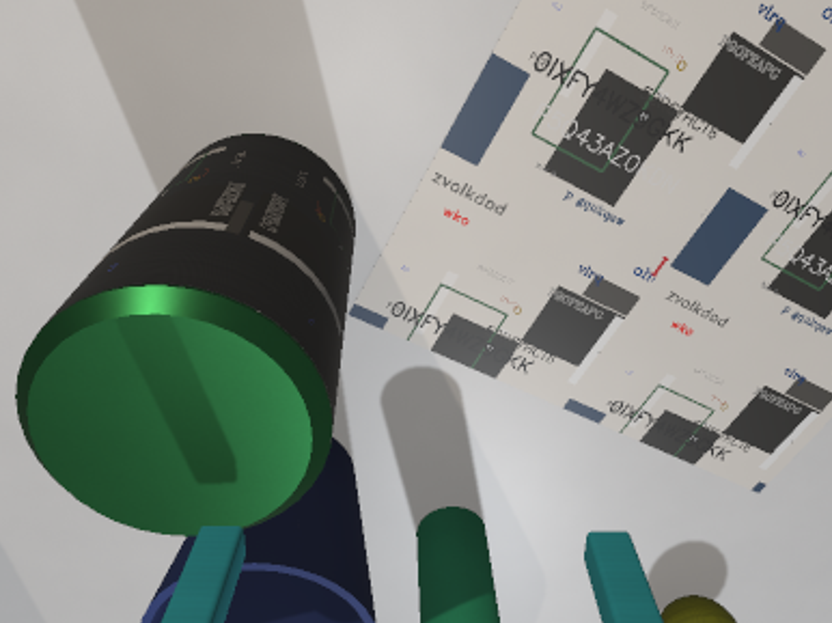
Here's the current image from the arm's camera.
<question>Where's the cup at pixel (287, 617) relative to you, gripper frame, all three ways? Use a full sentence.</question>
<answer>5.2 cm left, 12.3 cm down and 9.2 cm forward to get there.</answer>
<question>Gripper-to-cylinder at pixel (460, 613) alignment offset, please. Tell me briefly.</question>
<answer>1.6 cm right and 11.2 cm down, then it's aligned.</answer>
<question>pointing at the can at pixel (201, 348): required horizontal and vertical move
Tell me briefly.</question>
<answer>Correction is 4.2 cm left and 4.3 cm up.</answer>
